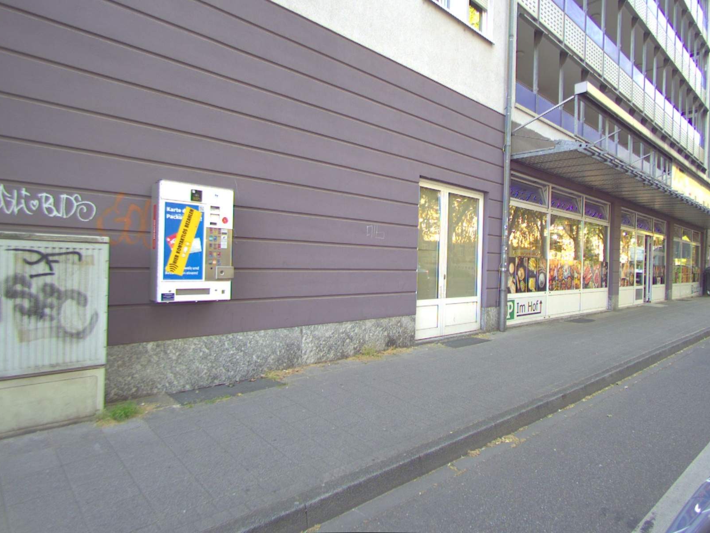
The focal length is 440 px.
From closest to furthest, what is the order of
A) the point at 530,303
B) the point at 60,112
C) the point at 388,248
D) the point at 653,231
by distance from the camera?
the point at 60,112
the point at 388,248
the point at 530,303
the point at 653,231

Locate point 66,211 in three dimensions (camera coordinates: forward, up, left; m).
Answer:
(3.61, 0.43, 2.32)

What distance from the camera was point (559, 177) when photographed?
9.69m

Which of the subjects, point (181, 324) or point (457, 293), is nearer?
point (181, 324)

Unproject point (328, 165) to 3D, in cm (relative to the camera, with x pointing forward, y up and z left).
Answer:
(535, 117, 32)

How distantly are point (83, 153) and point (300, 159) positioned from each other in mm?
2153

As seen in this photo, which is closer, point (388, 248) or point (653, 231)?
point (388, 248)

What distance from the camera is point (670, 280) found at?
1662 centimetres

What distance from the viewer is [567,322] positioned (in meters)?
9.39

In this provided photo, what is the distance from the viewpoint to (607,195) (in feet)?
38.5

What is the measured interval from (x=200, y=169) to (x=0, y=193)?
5.06ft

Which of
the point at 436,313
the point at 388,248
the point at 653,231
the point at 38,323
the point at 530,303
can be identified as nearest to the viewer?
the point at 38,323

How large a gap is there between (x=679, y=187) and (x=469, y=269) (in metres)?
7.22

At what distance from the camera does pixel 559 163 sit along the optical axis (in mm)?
8710

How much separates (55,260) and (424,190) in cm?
495

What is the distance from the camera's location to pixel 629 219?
1546 cm

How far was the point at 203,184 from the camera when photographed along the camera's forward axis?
14.2 ft

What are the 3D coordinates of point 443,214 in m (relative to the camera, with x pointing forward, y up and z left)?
(7.09, 0.81, -1.43)

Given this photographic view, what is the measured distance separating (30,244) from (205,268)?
1.31 metres

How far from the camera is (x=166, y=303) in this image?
13.5 ft

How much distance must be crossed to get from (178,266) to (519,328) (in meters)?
6.52

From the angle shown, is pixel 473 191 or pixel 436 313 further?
pixel 473 191

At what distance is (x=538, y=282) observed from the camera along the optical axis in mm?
9361
